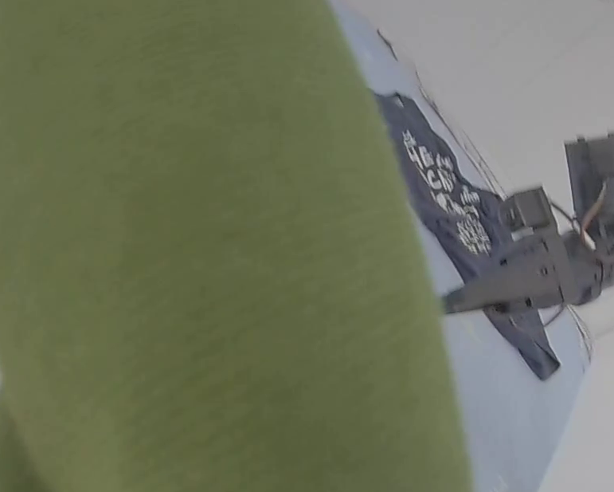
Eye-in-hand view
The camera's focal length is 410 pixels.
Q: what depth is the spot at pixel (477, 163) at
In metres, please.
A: about 1.069 m
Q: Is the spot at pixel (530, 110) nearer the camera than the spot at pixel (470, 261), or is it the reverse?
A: the spot at pixel (470, 261)
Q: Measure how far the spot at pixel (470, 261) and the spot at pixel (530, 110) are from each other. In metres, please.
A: about 0.571 m
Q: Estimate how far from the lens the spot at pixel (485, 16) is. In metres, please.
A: about 1.021 m
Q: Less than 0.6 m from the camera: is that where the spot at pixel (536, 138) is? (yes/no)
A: no
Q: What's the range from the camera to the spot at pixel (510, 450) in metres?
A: about 0.513 m
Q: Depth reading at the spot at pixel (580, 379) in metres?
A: about 0.809 m
